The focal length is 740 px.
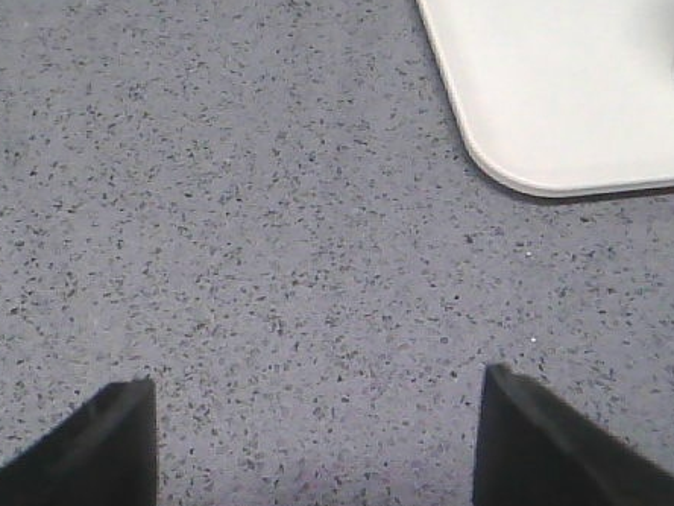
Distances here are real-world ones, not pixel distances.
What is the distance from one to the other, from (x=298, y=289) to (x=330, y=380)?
1.52 inches

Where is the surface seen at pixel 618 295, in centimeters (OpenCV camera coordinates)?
(10.8, 1.6, 28.9)

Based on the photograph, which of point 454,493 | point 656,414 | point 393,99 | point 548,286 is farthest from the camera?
point 393,99

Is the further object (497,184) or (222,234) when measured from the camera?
(497,184)

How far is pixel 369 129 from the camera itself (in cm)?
32.8

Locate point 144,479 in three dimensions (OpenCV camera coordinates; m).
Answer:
(-0.028, 0.033, 0.108)

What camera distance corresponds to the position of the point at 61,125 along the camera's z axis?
0.32 meters

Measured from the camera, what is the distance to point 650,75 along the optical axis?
35.6 cm

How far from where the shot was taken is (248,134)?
322 mm

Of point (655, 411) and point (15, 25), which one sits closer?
point (655, 411)

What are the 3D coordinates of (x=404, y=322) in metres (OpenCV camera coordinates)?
(0.025, 0.026, 0.276)

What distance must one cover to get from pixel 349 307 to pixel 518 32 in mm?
177

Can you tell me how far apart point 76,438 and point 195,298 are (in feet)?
0.60

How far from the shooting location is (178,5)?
0.36m

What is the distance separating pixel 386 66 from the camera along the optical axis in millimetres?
351

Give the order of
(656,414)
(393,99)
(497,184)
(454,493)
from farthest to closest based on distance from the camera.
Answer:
(393,99), (497,184), (656,414), (454,493)

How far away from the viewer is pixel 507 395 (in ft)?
0.35

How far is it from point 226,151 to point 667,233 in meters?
0.18

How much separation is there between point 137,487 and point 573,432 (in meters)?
0.06

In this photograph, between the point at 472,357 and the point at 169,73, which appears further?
the point at 169,73

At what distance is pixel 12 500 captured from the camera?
7.7 centimetres

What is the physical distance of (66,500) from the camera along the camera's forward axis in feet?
0.27

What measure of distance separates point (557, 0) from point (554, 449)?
33.9 cm
